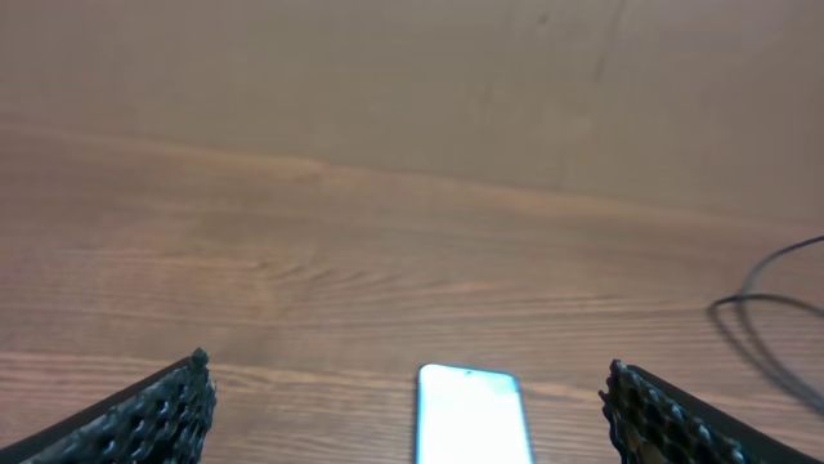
Aligning the fingers with the phone, as seen in the wrist camera, takes a vertical move of 0.17m down.
The left-right offset of the phone with respect to the end effector is 0.04m right.
The axial distance from the jaws to the phone is 0.12m.
